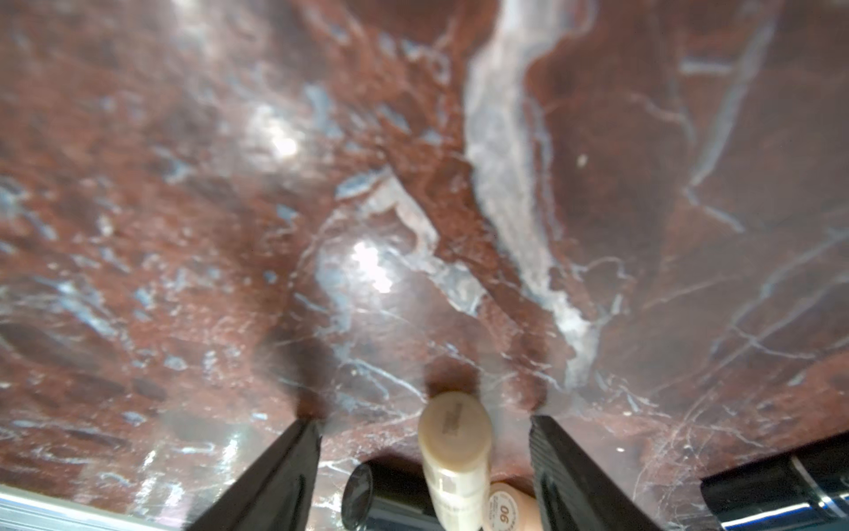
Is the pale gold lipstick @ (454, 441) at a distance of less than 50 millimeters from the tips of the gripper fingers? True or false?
True
